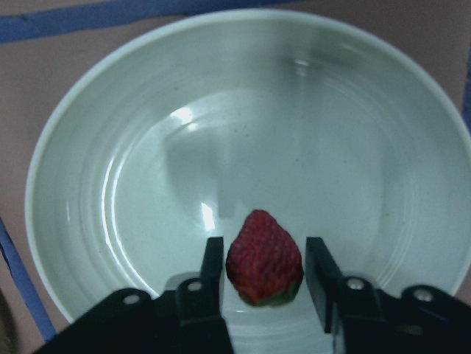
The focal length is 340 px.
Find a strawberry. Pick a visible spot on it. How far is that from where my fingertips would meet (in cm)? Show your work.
Where the fingertips would meet: pixel (266, 259), depth ~ 15.9 cm
Strawberry: pixel (263, 267), depth ~ 13.3 cm
Forward = object depth - fingertip depth = 13.3 - 15.9 = -2.6 cm
Right of the fingertips ~ -0.3 cm
Down from the fingertips ~ -0.3 cm
Straight-line distance = sqrt(forward**2 + right**2 + down**2) = sqrt((-2.6)**2 + (-0.3)**2 + (-0.3)**2) = 2.6 cm
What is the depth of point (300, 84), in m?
0.137
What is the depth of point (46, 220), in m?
0.153
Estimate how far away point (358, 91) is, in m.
0.136
